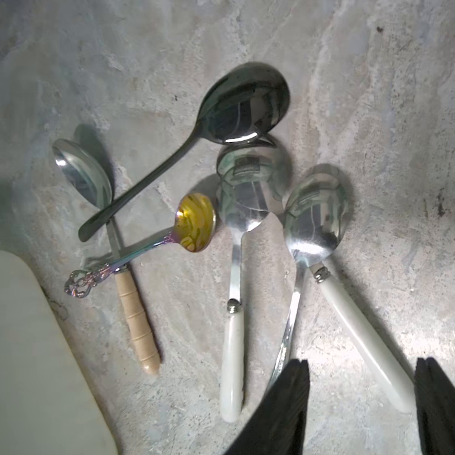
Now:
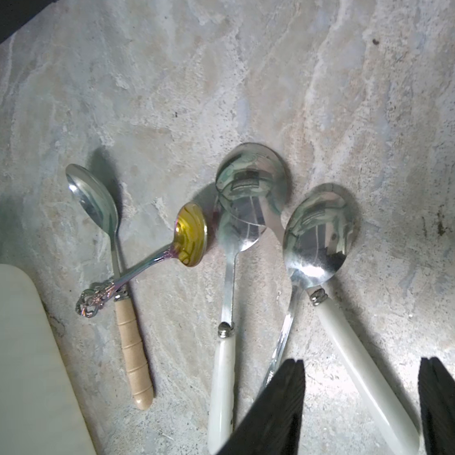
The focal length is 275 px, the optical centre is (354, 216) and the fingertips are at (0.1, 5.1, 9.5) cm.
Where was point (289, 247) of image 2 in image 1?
[287, 226]
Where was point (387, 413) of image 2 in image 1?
[389, 375]
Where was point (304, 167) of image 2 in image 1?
[310, 152]
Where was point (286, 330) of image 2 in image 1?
[294, 307]
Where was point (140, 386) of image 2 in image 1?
[146, 352]
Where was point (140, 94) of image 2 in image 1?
[136, 76]
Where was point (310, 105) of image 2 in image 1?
[315, 91]
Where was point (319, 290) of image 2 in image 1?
[322, 268]
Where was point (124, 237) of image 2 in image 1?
[125, 221]
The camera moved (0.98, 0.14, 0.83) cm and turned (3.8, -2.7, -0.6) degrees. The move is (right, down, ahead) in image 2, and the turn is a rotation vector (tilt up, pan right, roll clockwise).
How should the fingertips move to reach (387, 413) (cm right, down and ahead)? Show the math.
In image 1: (389, 375)
Lens distortion: small, but non-square pixels can throw off triangulation
Depth by eye ~ 13.2 cm
Right of the camera ~ 1.6 cm
Down from the camera ~ 8.8 cm
Offset = (right, down, depth) - fingertips = (1.6, 8.8, 13.2) - (0.1, 5.1, 9.5) = (1.5, 3.7, 3.7) cm
Between the fingers? no
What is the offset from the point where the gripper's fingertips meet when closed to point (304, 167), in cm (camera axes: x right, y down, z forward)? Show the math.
In image 1: (310, 152)
Lens distortion: small
With the camera's turn undone = (310, 152) rotated by (-3.8, 2.7, 0.6) degrees = (324, 171)
Disparity in x = 324 - 304 = 20 px
Pixels from centre = 324 - 354 = -30 px
Depth = (focal length * move right - pixels from centre * move ahead) / disparity = (275 * 0.98 - (-30) * 0.83) / 20 = (269.5 - (-24.9)) / 20 = 294.4 / 20 = 14.7 cm
Right of the camera ~ -2.7 cm
Down from the camera ~ -2.4 cm
Offset = (right, down, depth) - fingertips = (-2.7, -2.4, 14.7) - (0.1, 5.1, 9.5) = (-2.8, -7.5, 5.2) cm
Between the fingers? no
